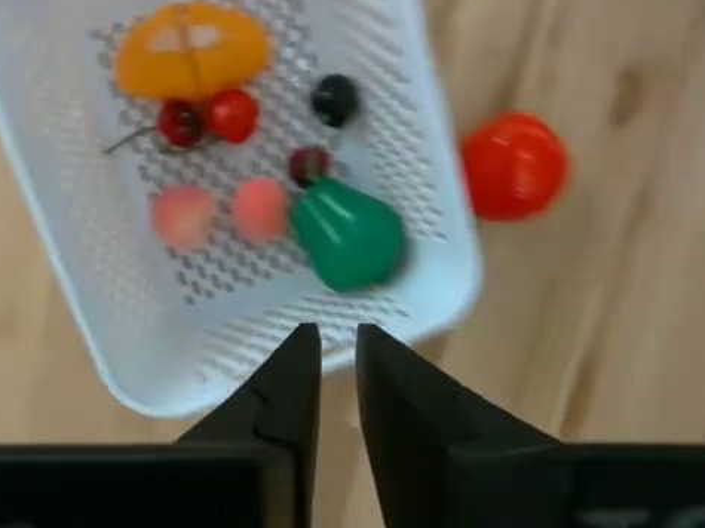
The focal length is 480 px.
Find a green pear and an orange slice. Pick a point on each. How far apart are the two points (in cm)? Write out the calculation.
Green pear: pixel (346, 238), depth ~ 22.2 cm
Orange slice: pixel (189, 48), depth ~ 20.9 cm
Gap in the image plane ~ 10.8 cm
Depth gap = 22.2 - 20.9 = 1.3 cm
Total distance = sqrt(gap in the image plane**2 + depth gap**2) = sqrt(10.8**2 + 1.3**2) = 10.9 cm
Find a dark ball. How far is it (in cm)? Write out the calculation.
Position in the image: (334, 97)
Edge pixels: (317, 117), (353, 81)
Span in pixels = sqrt((353 - 317)**2 + (117 - 81)**2) = 51 px
Physical span ~ 2.4 cm
Distance from the camera = focal length * physical span / span in pixels = 480 * 2.4 / 51 = 22.6 cm
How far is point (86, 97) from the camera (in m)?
0.234
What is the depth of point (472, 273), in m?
0.184
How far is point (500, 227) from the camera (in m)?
0.272
